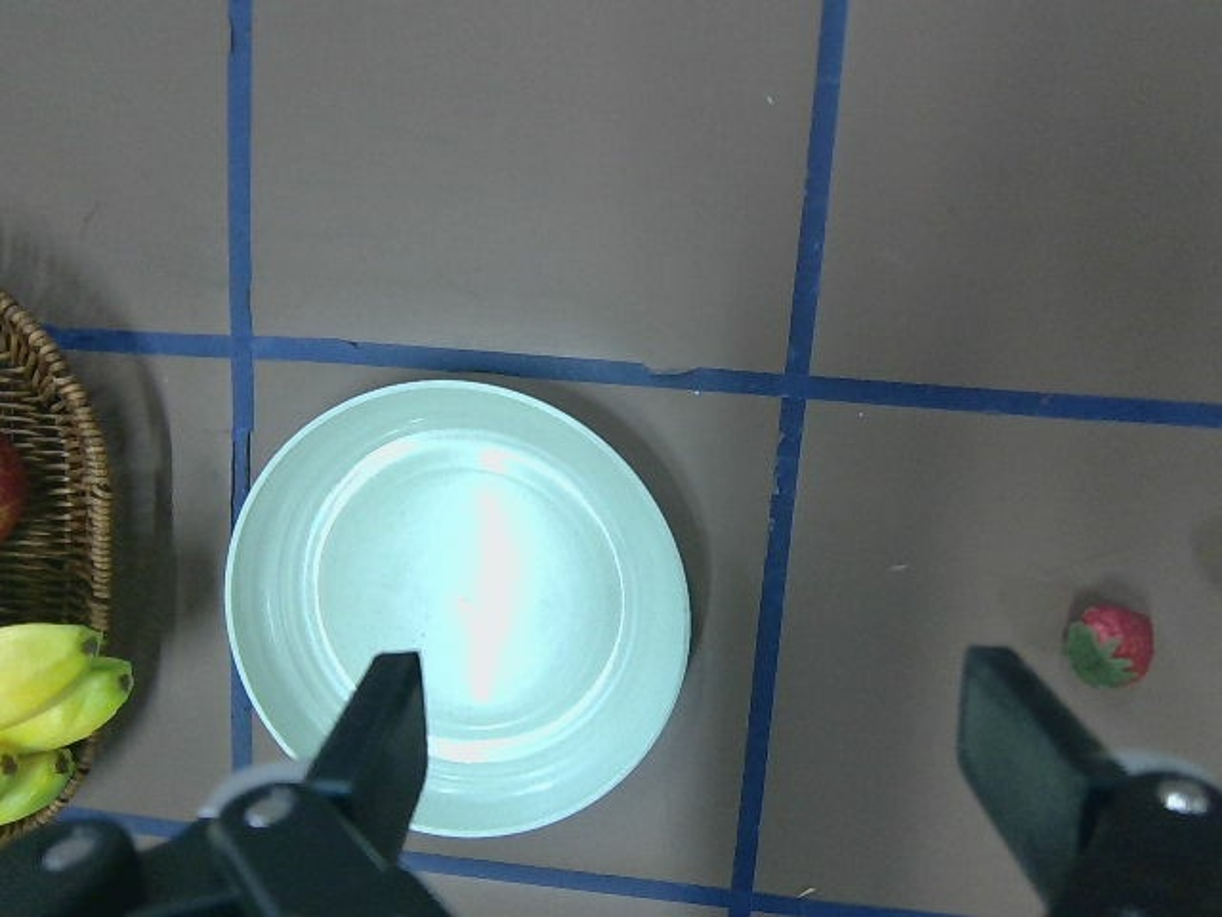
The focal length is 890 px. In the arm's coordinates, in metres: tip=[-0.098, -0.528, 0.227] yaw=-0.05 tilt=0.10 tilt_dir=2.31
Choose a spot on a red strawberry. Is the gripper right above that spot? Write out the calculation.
Red strawberry: pixel (1110, 640)
Going straight down, the gripper lands at: (701, 473)
Offset right in the picture ≈ 0.159 m
Offset up in the picture ≈ -0.063 m
Picture right, in the arm's axes = (cos(yaw), sin(yaw)) = (cos(-0.05), sin(-0.05)) = (0.999, -0.050)
Picture up, in the arm's axes = (-sin(yaw), cos(yaw)) = (0.050, 0.999)
Move = offset right × picture right + offset up × picture up = 0.159 × (0.999, -0.050) + (-0.063) × (0.050, 0.999) = (0.156, -0.071) m
New position = tip + move = (-0.098, -0.528) + (0.156, -0.071) = (0.058, -0.599) m
Distance to move = √(0.156² + (-0.071)²) = 0.171 m
Lined up (within 0.02 m)? 0.171 ≥ 0.02, so no
